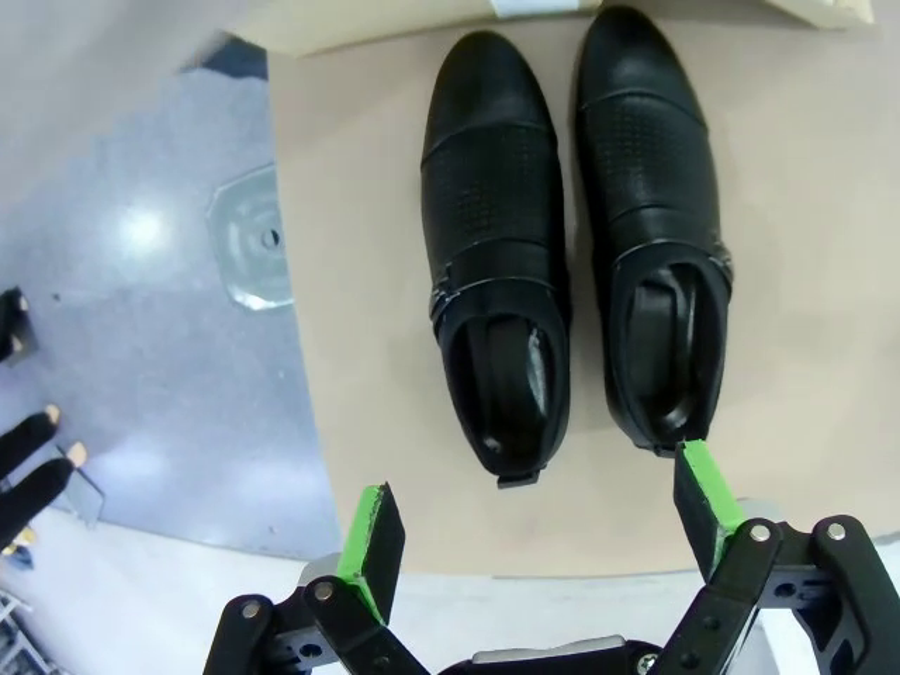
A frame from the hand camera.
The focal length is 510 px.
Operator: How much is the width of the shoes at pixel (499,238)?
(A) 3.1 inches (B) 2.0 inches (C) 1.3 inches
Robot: (A)
